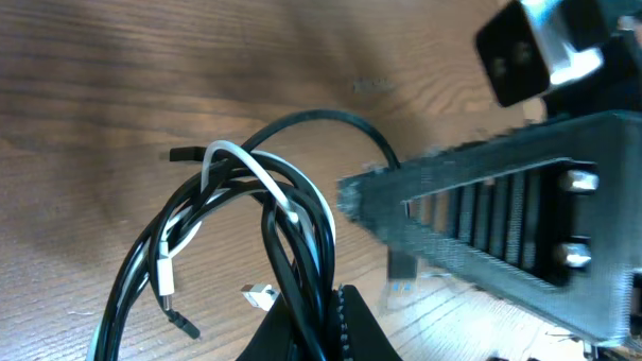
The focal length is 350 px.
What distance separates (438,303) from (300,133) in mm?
298

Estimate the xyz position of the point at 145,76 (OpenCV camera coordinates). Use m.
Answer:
(-0.133, -0.079, 0.261)

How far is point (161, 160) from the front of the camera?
0.26 m

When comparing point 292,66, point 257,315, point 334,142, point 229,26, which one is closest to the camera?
point 257,315

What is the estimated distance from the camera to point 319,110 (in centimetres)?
36.7

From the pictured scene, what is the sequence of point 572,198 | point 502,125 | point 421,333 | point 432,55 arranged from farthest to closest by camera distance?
point 502,125, point 432,55, point 421,333, point 572,198

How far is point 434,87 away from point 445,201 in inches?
18.59

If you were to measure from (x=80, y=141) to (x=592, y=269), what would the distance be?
0.901 ft

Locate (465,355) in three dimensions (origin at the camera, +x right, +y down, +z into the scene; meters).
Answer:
(0.204, 0.247, 0.482)

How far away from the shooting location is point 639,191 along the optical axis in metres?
0.08

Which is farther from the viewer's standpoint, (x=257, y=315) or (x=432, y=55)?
(x=432, y=55)

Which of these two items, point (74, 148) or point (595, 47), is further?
point (74, 148)

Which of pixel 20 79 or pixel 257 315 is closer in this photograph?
pixel 20 79

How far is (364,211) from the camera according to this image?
10.0 cm

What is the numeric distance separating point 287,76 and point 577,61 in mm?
264

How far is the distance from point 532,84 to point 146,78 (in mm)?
253

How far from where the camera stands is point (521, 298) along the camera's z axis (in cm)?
9.0

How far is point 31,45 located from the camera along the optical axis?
0.22m

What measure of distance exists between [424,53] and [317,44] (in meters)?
0.22

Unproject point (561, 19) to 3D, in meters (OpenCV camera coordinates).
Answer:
(0.089, -0.060, 0.126)

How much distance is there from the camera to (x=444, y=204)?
0.327 feet

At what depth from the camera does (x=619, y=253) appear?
83 mm

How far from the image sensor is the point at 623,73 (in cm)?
12.1
